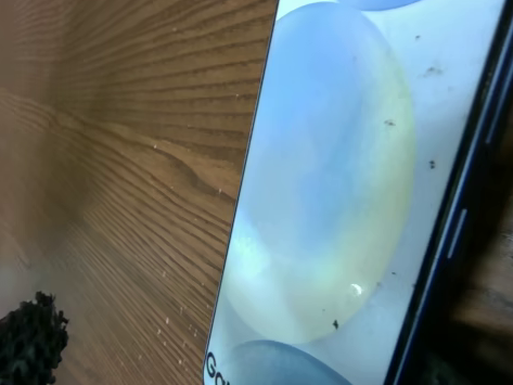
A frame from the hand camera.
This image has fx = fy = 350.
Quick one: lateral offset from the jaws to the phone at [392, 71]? Approximately 4.3 centimetres to the right.
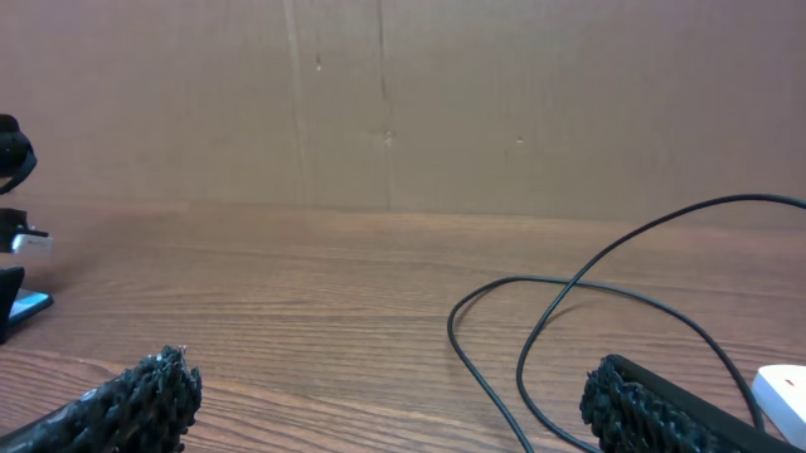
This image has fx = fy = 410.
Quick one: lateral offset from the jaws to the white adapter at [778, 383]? Approximately 26.2 centimetres to the right.
